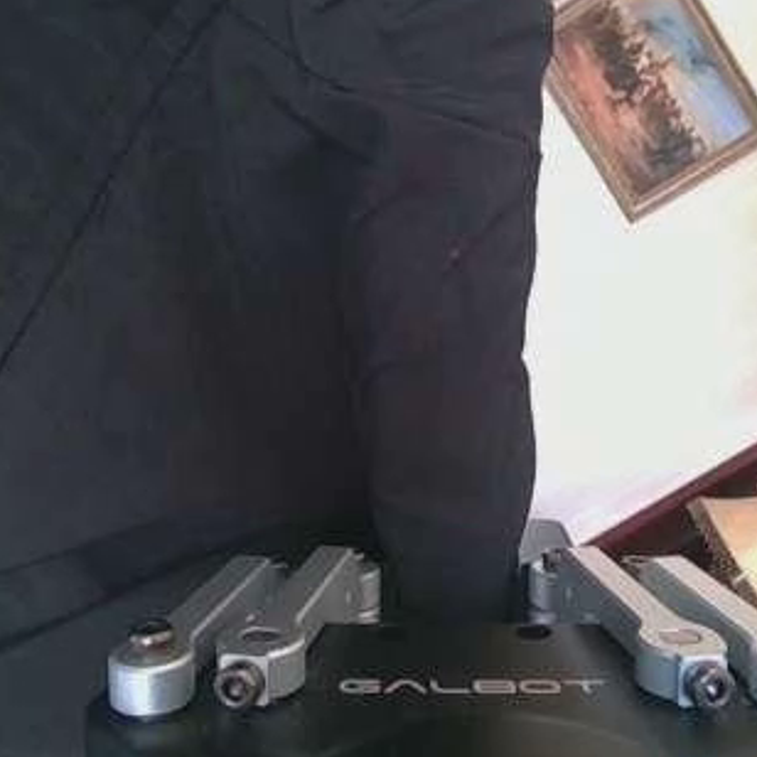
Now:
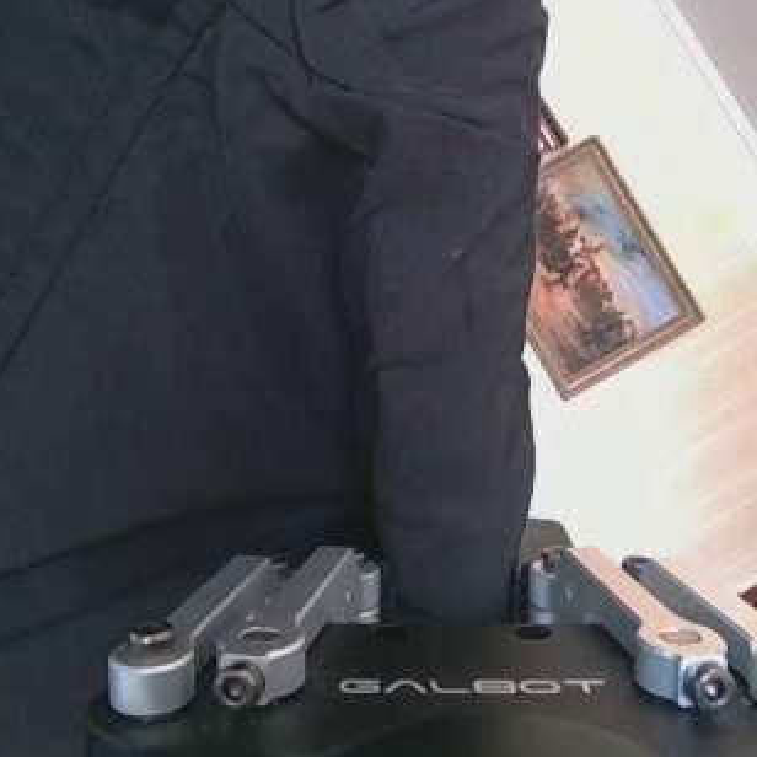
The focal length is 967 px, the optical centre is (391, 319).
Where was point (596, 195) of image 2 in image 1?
[663, 5]
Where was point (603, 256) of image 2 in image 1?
[671, 71]
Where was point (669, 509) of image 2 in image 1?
[738, 330]
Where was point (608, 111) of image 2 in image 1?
out of view
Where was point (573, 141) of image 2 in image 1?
out of view
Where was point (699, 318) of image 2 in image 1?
out of view
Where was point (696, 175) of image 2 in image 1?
out of view
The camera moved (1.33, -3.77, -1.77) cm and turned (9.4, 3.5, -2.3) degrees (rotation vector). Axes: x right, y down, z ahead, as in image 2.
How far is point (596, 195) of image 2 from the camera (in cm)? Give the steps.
Match in image 1: (663, 5)
Lens distortion: small
Without the rotation = (663, 5) rotated by (-9.4, -3.5, 2.3) degrees = (600, 186)
Shift in y = 186 - 195 = -9 px, too small to triangulate
Estimated depth ≈ 366.8 cm
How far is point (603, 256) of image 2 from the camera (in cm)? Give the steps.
Match in image 1: (671, 71)
Lens distortion: small
Without the rotation = (671, 71) rotated by (-9.4, -3.5, 2.3) degrees = (608, 247)
Shift in y = 247 - 256 = -9 px, too small to triangulate
Estimated depth ≈ 366.4 cm
